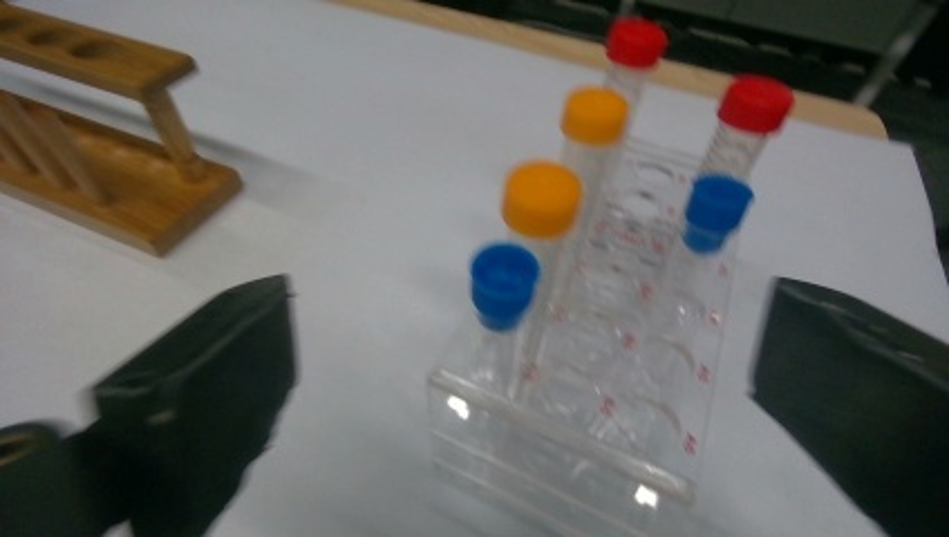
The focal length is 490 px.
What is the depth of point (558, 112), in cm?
38.0
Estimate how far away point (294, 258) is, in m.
0.269
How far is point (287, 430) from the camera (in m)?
0.204
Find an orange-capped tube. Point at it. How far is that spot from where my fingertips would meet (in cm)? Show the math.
Where the fingertips would meet: pixel (512, 296), depth ≈ 11.2 cm
Orange-capped tube: pixel (542, 202), depth ≈ 12.3 cm
Ahead = object depth − fingertip depth = 12.3 − 11.2 = 1.1 cm
Right of the fingertips ≈ 0.9 cm
Down from the fingertips ≈ -2.3 cm
Distance = √(ahead² + right² + down²) = √(1.1² + 0.9² + (-2.3)²) = 2.7 cm
